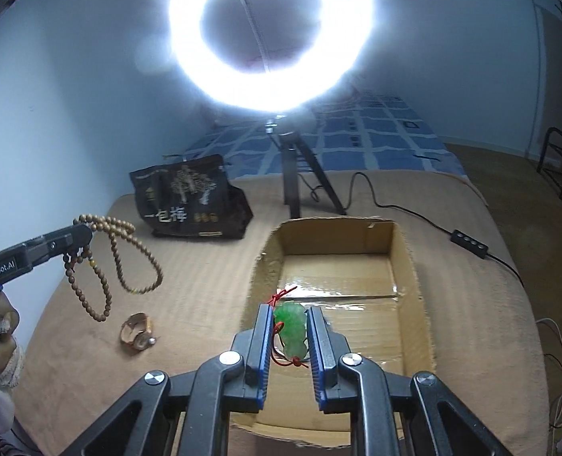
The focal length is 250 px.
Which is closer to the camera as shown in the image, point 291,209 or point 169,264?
point 291,209

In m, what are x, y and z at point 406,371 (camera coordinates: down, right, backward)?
(0.147, 0.131, -0.198)

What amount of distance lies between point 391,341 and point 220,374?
0.24m

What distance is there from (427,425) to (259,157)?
28.92 inches

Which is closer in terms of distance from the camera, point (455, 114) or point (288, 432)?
point (288, 432)

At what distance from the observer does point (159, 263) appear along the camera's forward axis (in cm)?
42.1

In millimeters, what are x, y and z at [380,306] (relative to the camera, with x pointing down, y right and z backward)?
(94, 122, -272)

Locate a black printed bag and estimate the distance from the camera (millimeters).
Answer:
(188, 205), 423 millimeters

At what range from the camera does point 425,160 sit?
0.56 m

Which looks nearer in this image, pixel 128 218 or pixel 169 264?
pixel 169 264

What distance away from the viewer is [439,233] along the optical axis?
13.58 inches

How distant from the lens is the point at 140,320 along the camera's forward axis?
0.32m

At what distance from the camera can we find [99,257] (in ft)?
1.57

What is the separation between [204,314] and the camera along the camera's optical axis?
0.32 metres

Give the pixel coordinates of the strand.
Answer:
[119, 260]

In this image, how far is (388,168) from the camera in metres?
0.55

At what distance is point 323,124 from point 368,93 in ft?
2.29

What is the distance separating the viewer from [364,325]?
0.26 metres

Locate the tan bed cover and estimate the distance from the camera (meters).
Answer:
(188, 301), 0.341 meters

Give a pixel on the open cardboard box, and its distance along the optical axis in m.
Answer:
(412, 273), 0.237 m

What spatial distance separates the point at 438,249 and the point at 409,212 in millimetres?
96
